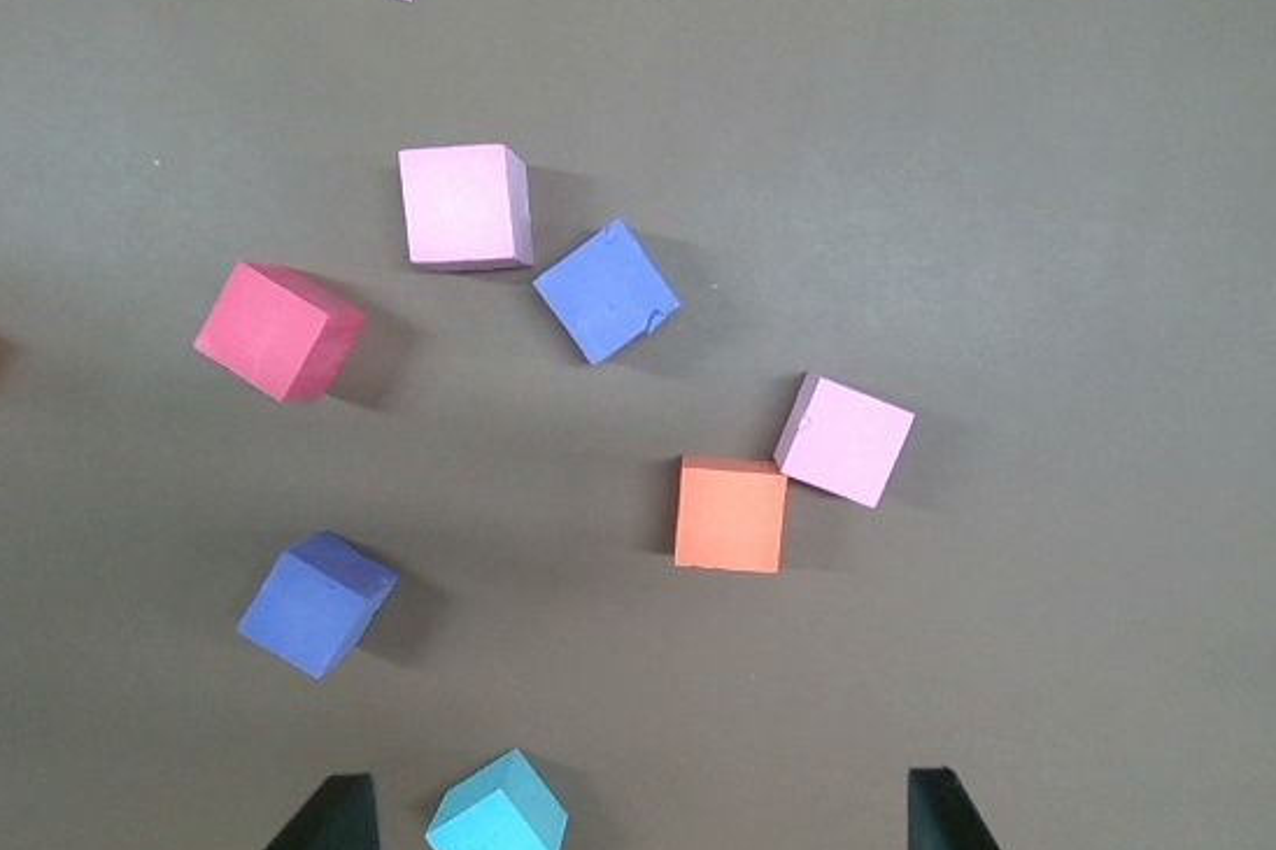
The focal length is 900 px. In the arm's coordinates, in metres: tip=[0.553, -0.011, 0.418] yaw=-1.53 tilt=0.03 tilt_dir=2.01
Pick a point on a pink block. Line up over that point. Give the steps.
Pink block: pixel (841, 443)
Where the gripper would land: (696, 476)
Gap right in the picture ≈ 0.085 m
Gap up in the picture ≈ 0.018 m
Picture right, in the arm's axes = (cos(yaw), sin(yaw)) = (cos(-1.53), sin(-1.53)) = (0.041, -0.999)
Picture up, in the arm's axes = (-sin(yaw), cos(yaw)) = (0.999, 0.041)
Move = gap right × picture right + gap up × picture up = 0.085 × (0.041, -0.999) + 0.018 × (0.999, 0.041) = (0.021, -0.084) m
Goal = tip + move = (0.553, -0.011) + (0.021, -0.084) = (0.574, -0.095) m
Distance to move = √(0.021² + (-0.084)²) = 0.087 m
Lined up before moving (within 0.02 m)? 0.087 ≥ 0.02, so no
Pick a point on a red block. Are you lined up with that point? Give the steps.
Red block: pixel (275, 327)
Where the gripper would land: (696, 476)
Gap right in the picture ≈ -0.238 m
Gap up in the picture ≈ 0.091 m
Picture right, in the arm's axes = (cos(yaw), sin(yaw)) = (cos(-1.53), sin(-1.53)) = (0.041, -0.999)
Picture up, in the arm's axes = (-sin(yaw), cos(yaw)) = (0.999, 0.041)
Move = gap right × picture right + gap up × picture up = -0.238 × (0.041, -0.999) + 0.091 × (0.999, 0.041) = (0.081, 0.241) m
Goal = tip + move = (0.553, -0.011) + (0.081, 0.241) = (0.634, 0.230) m
Distance to move = √(0.081² + 0.241²) = 0.254 m
Lined up (within 0.02 m)? 0.254 ≥ 0.02, so no
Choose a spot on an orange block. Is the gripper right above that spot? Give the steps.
Orange block: pixel (732, 501)
Where the gripper would land: (696, 476)
Gap right in the picture ≈ 0.021 m
Gap up in the picture ≈ -0.015 m
Picture right, in the arm's axes = (cos(yaw), sin(yaw)) = (cos(-1.53), sin(-1.53)) = (0.041, -0.999)
Picture up, in the arm's axes = (-sin(yaw), cos(yaw)) = (0.999, 0.041)
Move = gap right × picture right + gap up × picture up = 0.021 × (0.041, -0.999) + (-0.015) × (0.999, 0.041) = (-0.014, -0.022) m
Goal = tip + move = (0.553, -0.011) + (-0.014, -0.022) = (0.539, -0.033) m
Distance to move = √((-0.014)² + (-0.022)²) = 0.026 m
Lined up (within 0.02 m)? 0.026 ≥ 0.02, so no
